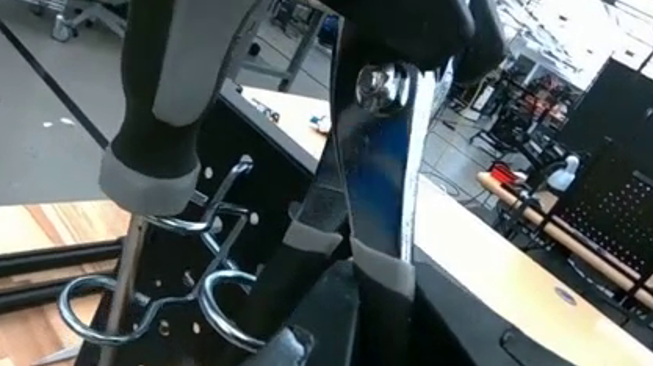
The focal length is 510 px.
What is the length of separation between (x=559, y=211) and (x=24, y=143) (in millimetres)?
2340

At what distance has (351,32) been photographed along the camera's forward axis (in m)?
0.106

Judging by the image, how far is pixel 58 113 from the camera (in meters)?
2.507

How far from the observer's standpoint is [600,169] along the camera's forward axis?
7.085 ft

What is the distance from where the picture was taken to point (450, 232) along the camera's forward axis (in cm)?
149.9

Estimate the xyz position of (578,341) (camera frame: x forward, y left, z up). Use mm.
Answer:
(1233, -626, -395)

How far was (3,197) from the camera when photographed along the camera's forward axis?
1843 millimetres

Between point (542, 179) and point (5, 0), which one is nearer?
point (542, 179)

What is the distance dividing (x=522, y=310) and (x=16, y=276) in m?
1.098

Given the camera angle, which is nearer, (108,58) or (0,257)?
(0,257)

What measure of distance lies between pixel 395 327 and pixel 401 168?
0.092 feet

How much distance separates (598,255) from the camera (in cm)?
210.3

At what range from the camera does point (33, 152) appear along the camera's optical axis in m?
2.150

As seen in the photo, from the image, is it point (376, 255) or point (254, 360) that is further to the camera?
point (376, 255)

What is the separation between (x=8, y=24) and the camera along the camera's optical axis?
120.94 inches

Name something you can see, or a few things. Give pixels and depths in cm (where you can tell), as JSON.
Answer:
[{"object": "grey-handled screwdriver", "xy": [183, 52]}, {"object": "black-and-silver pliers", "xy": [382, 144], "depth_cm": 9.3}, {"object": "silver rings", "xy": [215, 307]}]

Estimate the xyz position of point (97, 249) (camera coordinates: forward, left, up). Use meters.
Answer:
(0.681, 0.306, -0.089)
